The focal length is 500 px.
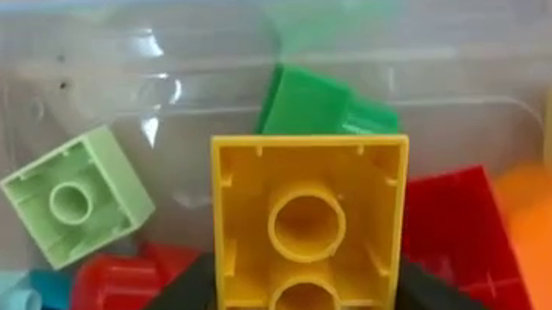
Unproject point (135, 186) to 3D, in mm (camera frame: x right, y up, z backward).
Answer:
(-44, -10, -156)

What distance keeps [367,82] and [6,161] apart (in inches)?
4.93

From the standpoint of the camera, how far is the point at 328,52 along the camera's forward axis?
0.515 feet

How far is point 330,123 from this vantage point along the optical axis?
0.422ft

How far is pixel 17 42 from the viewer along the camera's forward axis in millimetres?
161

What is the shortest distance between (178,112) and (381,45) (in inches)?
2.64

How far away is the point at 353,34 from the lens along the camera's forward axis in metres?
0.155

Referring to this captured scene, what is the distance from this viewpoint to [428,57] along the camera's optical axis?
0.156 metres

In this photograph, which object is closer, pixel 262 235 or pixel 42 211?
pixel 262 235

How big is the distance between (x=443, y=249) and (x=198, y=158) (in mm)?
82

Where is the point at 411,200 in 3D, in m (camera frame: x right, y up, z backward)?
(0.037, -0.012, -0.136)

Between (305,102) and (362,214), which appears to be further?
(305,102)

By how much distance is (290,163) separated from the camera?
8.5 cm

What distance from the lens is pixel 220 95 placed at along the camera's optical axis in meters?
0.162

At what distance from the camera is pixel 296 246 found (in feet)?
0.278

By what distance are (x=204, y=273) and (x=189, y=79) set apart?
0.282 ft

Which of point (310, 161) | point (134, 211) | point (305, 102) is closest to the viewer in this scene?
point (310, 161)

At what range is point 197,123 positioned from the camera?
164 mm

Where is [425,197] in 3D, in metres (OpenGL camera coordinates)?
(0.040, -0.011, -0.135)

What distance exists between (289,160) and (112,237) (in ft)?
0.274

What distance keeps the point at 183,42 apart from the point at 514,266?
0.371 feet

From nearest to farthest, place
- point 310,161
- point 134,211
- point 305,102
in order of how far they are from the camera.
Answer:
point 310,161 → point 305,102 → point 134,211

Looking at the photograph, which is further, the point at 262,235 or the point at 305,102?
the point at 305,102
